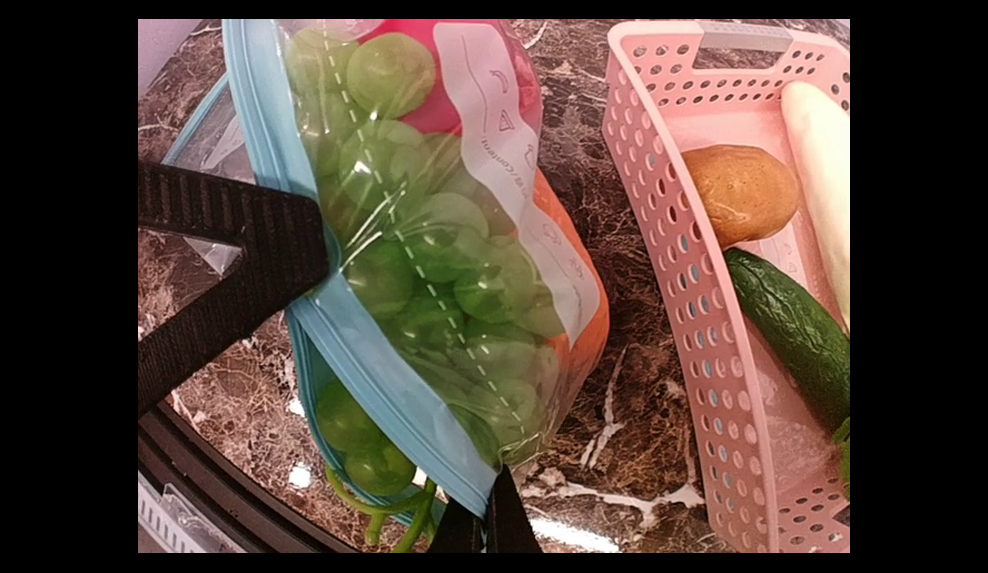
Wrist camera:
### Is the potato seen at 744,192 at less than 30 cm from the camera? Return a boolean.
True

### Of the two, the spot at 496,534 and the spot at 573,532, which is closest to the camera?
The spot at 496,534

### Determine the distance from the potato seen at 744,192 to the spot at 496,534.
18.5 cm

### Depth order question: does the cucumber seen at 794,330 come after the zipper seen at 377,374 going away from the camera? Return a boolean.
True

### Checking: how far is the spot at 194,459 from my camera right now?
20.4 cm

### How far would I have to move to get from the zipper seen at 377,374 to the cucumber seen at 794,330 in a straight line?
21.4 cm

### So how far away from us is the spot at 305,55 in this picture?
6.1 cm

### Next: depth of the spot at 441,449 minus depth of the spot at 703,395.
-9.7 cm

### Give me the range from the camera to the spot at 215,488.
19.9 cm

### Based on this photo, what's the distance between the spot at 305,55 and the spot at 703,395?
21.1 cm

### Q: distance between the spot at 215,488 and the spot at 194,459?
2.7 cm

